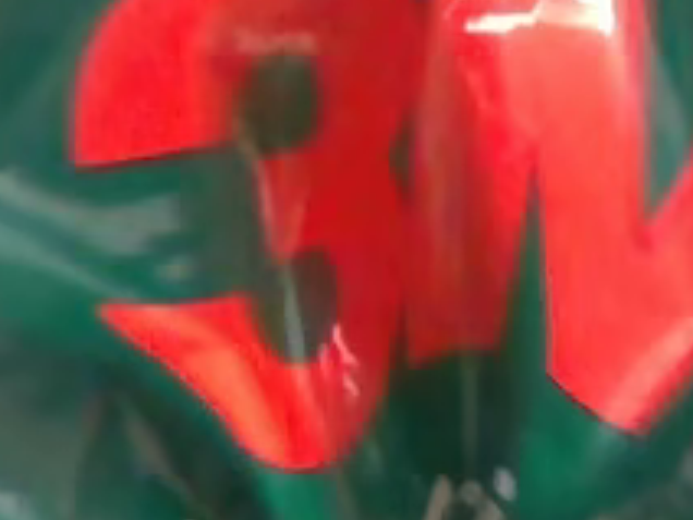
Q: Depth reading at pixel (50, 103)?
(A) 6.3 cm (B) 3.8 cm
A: A
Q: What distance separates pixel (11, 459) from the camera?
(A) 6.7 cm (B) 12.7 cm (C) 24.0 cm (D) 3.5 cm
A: A
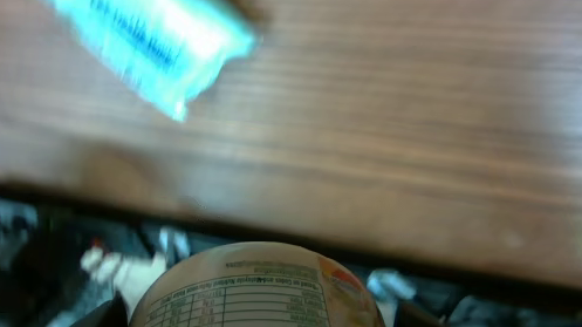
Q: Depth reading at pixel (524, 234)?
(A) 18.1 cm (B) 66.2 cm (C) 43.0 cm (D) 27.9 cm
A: D
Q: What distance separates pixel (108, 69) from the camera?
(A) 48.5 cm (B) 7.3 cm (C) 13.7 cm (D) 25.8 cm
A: D
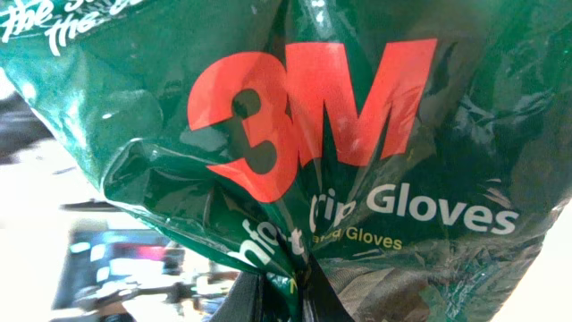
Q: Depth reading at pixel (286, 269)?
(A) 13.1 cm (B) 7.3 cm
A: B
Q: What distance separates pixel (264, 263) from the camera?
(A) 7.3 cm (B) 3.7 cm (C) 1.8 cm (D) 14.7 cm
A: A
